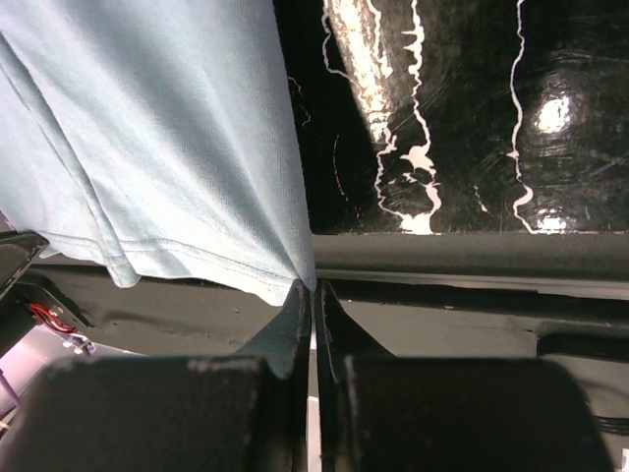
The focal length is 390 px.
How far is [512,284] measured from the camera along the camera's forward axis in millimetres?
160

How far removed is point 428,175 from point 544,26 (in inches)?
2.11

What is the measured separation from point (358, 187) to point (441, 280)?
6.1cm

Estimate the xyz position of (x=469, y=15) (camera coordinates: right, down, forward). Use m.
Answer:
(0.039, -0.058, 0.098)

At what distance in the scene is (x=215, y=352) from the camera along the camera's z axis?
1.060 ft

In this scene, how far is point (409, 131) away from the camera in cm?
12.6

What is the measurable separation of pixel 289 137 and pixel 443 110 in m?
0.048

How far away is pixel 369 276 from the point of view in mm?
192

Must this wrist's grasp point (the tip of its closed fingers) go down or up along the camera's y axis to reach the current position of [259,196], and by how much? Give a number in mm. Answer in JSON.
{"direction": "up", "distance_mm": 36}

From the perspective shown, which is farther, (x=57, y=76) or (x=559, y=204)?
(x=57, y=76)

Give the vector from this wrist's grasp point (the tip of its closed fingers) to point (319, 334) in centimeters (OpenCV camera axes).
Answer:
(0.2, 0.4, -5.5)

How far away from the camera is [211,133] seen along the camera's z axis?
5.66 inches

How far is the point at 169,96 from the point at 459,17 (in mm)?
102

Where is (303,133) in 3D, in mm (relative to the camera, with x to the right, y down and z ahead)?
(-6, -40, 143)

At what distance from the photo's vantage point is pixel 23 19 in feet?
0.491

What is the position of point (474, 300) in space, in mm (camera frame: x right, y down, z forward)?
(69, 27, 171)

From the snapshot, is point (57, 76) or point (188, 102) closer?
point (188, 102)

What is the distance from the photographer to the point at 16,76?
174 millimetres

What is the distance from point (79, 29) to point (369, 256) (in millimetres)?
143

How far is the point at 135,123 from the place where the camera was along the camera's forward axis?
15.7cm

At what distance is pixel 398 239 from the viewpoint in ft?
0.534

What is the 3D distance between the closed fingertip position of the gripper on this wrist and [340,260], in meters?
0.043

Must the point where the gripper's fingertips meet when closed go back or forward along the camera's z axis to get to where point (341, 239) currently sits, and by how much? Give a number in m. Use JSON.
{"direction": "forward", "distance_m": 0.028}

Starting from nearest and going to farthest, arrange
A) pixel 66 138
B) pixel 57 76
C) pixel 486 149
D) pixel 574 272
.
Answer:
pixel 486 149 → pixel 574 272 → pixel 57 76 → pixel 66 138

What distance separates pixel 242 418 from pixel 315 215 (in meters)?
0.141

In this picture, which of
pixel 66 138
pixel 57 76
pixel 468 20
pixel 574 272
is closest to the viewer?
pixel 468 20
